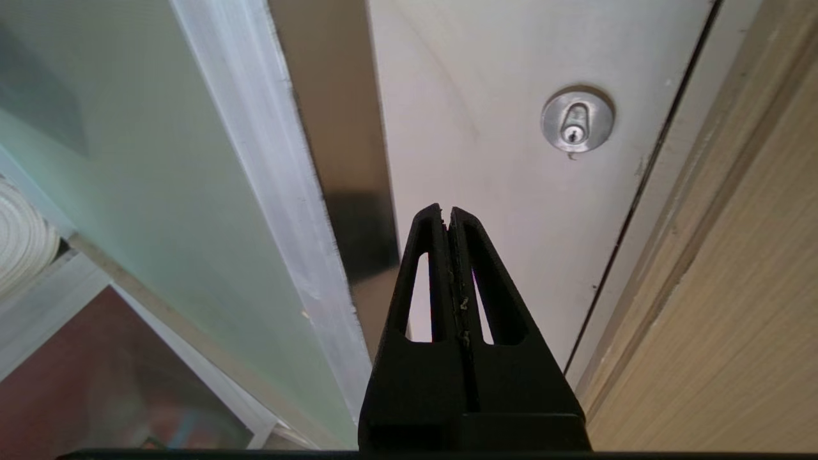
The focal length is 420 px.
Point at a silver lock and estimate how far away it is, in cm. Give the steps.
Position in the image: (578, 112)
Edges: (541, 123), (613, 117)
Size in the image = √((613 − 541)² + (123 − 117)²) = 72 px
Actual size ≈ 4.8 cm
Depth = focal length × actual size ÷ size in the image = 420 × 4.8 ÷ 72 = 28.0 cm
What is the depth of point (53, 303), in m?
0.61
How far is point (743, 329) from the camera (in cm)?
17.0
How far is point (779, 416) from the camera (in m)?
0.19
